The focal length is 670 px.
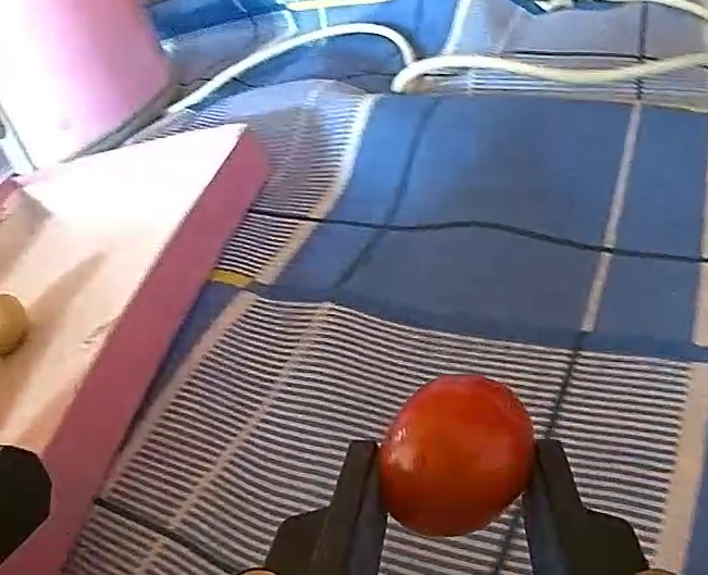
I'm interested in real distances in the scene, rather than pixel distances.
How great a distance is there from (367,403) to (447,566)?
0.064 metres

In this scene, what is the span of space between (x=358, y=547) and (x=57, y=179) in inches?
13.95

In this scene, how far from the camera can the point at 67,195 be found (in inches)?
14.95

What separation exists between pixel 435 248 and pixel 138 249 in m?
0.150

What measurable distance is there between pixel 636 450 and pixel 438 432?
93mm

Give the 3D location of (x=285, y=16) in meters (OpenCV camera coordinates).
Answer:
(-0.061, -0.221, 0.518)

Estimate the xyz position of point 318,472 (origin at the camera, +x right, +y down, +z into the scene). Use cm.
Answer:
(-1.2, 5.5, 19.4)

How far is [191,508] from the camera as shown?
0.195 meters

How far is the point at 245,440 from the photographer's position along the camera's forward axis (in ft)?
0.700

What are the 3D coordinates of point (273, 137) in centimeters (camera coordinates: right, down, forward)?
(-4.6, -8.2, 36.1)

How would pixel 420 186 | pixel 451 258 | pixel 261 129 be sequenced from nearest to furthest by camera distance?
pixel 451 258 < pixel 420 186 < pixel 261 129

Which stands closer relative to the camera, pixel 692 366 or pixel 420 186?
pixel 692 366

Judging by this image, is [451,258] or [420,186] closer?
[451,258]

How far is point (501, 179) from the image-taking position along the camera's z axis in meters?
0.280

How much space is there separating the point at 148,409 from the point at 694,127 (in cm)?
26.1

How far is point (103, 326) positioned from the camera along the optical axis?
0.919 feet

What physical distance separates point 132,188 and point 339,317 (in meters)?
0.177

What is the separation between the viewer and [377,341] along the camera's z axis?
0.760 ft

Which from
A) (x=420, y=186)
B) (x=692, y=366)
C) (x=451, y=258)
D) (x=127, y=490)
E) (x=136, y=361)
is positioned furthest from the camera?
(x=420, y=186)

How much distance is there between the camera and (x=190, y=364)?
0.248 meters

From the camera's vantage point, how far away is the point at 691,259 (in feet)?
0.719

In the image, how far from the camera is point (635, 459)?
16.8 cm

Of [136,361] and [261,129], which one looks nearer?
[136,361]
